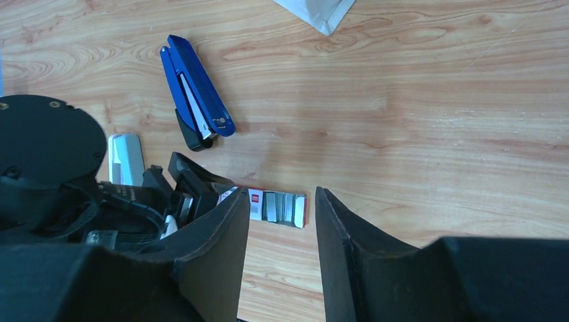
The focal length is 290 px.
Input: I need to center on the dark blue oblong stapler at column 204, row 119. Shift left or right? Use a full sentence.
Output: To grasp the dark blue oblong stapler at column 204, row 119, the jaws have to slide left.
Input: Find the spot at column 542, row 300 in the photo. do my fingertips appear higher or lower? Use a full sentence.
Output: The fingertips are higher in the photo.
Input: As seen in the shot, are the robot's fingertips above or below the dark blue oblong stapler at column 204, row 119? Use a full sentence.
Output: In the shot, the robot's fingertips are below the dark blue oblong stapler at column 204, row 119.
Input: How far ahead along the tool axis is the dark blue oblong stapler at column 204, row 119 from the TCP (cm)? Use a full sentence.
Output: Moving straight along its axis, the tool tip reaches the level of the dark blue oblong stapler at column 204, row 119 after 19.1cm.
